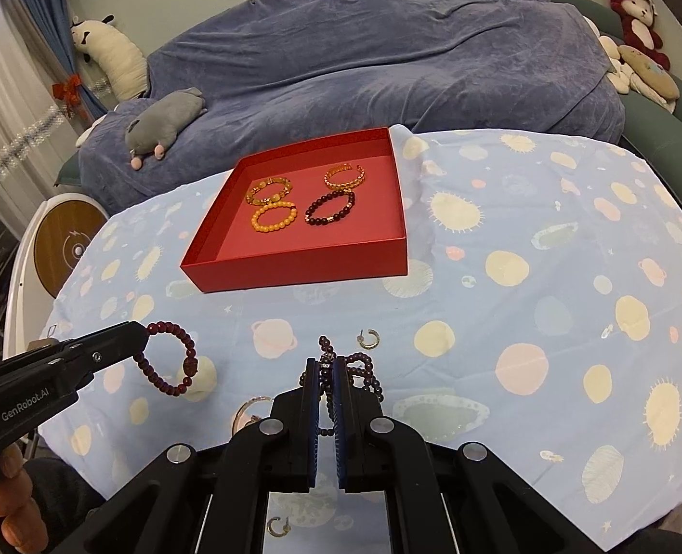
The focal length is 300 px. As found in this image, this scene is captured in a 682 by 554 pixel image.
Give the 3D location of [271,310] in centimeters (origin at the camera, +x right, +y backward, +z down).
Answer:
(-6.9, -29.2, 3.3)

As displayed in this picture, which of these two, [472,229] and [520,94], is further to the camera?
[520,94]

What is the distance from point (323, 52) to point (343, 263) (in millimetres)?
1150

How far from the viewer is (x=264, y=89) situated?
108.4 centimetres

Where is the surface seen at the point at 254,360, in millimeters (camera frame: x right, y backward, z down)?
(-80, -261, 77)

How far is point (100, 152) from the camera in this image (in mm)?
897

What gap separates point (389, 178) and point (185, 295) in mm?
305

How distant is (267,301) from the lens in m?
0.301

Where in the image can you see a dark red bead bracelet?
(171,356)

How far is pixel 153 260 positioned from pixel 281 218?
226 millimetres

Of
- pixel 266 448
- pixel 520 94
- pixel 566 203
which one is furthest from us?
pixel 520 94

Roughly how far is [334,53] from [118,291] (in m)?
1.152

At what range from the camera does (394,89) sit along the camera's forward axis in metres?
0.770

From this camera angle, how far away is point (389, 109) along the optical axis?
30.70 inches

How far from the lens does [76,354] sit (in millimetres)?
94

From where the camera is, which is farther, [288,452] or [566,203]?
[566,203]

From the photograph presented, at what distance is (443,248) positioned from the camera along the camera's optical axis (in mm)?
286

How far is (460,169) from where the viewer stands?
1.222ft
